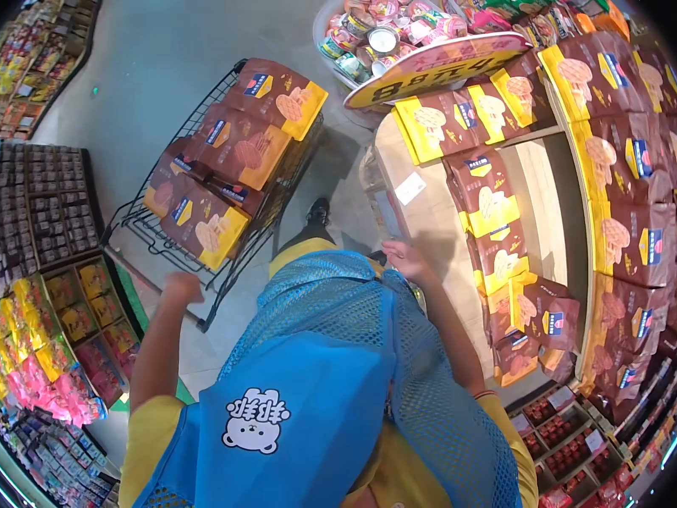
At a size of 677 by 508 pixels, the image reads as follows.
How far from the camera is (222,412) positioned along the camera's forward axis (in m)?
0.171

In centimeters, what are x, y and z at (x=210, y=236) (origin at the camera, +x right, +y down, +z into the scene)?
(-33.8, -5.0, 63.3)

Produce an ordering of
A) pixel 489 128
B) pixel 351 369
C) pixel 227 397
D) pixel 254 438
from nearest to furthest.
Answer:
1. pixel 254 438
2. pixel 227 397
3. pixel 351 369
4. pixel 489 128

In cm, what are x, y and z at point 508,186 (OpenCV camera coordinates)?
(49.0, -19.9, 62.0)

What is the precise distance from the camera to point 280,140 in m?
0.639

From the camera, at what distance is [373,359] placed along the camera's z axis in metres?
0.244

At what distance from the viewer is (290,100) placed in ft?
2.009

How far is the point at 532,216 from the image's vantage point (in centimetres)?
57.6

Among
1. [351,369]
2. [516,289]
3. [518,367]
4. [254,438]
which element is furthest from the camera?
[518,367]

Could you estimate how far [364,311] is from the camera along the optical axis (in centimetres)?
31.9

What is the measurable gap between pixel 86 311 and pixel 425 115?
2.191m

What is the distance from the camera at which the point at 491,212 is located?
0.634 metres

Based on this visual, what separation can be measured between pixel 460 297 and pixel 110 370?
2286mm

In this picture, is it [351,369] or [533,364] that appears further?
[533,364]

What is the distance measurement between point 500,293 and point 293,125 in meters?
0.773

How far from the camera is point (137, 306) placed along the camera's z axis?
5.167ft

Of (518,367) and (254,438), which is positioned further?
(518,367)

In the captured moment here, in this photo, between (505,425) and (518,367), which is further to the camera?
(518,367)

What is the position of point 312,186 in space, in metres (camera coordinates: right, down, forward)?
(-0.140, -0.381, 1.429)

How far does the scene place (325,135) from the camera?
1370mm

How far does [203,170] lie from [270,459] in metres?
0.732

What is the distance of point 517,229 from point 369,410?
2.313 feet

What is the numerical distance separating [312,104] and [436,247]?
21.32 inches
